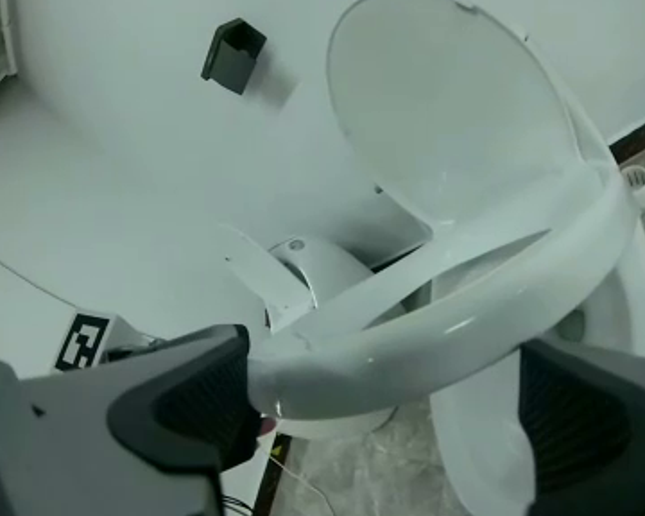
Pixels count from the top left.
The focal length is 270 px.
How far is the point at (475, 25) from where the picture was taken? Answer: 233 mm or so.
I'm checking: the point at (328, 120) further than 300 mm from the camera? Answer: Yes
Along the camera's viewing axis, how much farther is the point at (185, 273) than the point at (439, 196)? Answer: It's 992 mm deeper.
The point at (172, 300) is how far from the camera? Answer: About 1385 mm.
